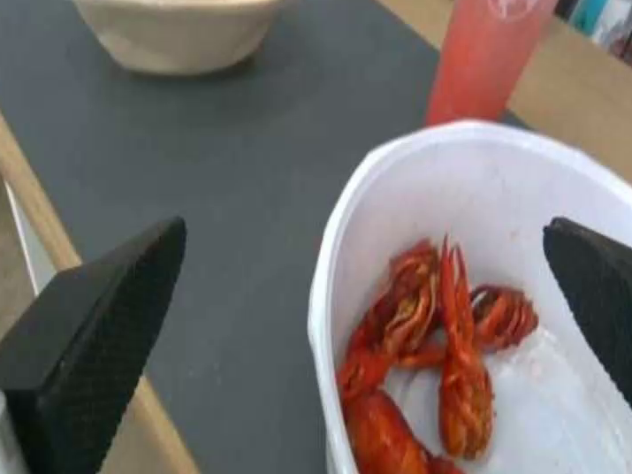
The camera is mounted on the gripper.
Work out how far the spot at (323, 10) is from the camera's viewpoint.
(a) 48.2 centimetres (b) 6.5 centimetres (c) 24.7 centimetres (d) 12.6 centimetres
(a) 48.2 centimetres

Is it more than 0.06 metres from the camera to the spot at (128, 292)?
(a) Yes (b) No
(a) Yes

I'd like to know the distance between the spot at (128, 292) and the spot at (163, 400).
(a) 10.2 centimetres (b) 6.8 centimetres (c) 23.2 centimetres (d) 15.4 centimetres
(d) 15.4 centimetres

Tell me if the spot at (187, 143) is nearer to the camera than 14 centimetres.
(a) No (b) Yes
(a) No

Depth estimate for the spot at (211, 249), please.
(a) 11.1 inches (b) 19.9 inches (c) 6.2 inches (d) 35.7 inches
(a) 11.1 inches

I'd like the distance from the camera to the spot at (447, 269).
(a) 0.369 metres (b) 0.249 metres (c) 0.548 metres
(b) 0.249 metres

